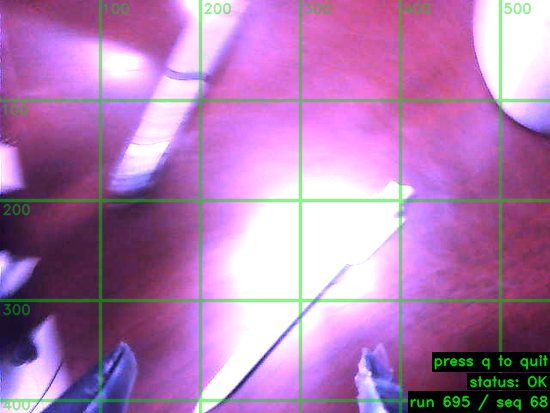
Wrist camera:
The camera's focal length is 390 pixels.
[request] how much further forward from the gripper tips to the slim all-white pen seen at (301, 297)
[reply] 8.0 cm along the approach axis.
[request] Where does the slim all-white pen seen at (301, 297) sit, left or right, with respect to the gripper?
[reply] I'm going with right.
